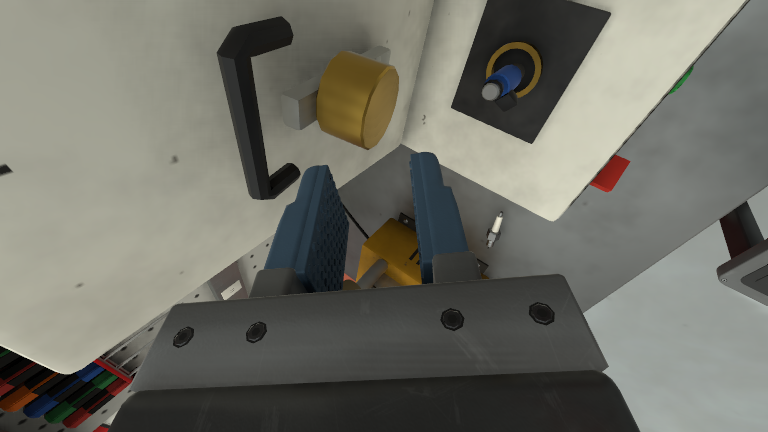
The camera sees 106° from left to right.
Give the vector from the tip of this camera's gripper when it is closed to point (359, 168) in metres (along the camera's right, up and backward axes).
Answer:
(-0.025, 0.045, -0.211)

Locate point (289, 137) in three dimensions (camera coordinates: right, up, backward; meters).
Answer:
(-0.072, 0.059, -0.221)

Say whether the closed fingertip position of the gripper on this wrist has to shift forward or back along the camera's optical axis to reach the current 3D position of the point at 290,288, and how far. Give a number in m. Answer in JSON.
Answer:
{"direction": "back", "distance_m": 0.051}

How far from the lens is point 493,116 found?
0.318 m

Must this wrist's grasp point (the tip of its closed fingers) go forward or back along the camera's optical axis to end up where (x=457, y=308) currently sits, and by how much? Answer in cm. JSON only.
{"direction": "back", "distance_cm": 6.9}

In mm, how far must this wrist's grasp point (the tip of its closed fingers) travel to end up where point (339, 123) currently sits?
62

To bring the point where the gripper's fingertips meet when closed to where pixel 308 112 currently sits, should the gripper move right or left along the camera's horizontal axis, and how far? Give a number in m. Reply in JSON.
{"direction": "left", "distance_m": 0.040}

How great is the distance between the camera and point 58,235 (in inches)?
5.20

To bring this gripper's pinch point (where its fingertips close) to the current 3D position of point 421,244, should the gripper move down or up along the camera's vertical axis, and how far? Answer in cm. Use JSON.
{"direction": "down", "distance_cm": 1.9}

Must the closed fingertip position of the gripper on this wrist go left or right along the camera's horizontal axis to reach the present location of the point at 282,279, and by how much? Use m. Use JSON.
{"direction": "left", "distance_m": 0.025}

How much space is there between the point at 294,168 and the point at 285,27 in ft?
0.258

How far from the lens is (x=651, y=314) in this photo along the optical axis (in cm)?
138.5

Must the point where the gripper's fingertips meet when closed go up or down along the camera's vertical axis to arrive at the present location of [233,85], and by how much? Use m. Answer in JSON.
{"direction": "up", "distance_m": 0.043}

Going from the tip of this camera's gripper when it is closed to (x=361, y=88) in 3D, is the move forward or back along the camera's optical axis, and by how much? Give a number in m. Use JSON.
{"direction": "forward", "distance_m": 0.027}

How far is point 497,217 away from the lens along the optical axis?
51.2cm

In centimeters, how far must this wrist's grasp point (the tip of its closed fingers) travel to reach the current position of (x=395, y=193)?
51.8

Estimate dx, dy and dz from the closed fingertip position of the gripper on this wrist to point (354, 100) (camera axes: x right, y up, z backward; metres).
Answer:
(-0.013, 0.053, -0.028)

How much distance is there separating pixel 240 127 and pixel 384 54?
14.6cm

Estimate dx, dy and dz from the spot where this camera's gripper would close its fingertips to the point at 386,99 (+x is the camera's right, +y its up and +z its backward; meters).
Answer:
(0.005, 0.062, -0.049)
